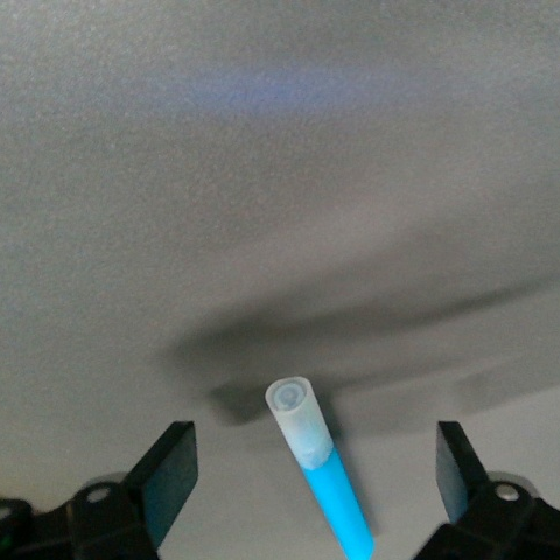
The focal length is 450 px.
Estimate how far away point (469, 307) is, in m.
0.131
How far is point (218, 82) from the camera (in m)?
0.089
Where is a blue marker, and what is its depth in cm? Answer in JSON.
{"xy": [291, 397], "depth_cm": 14.4}
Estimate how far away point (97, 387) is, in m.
0.143
